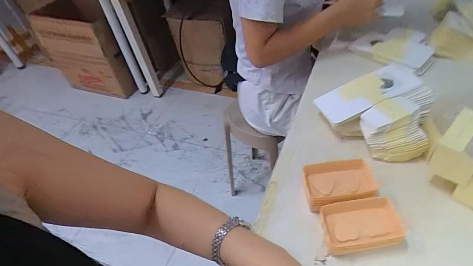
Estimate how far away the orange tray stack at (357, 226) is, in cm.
38.4
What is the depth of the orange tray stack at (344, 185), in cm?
42.4
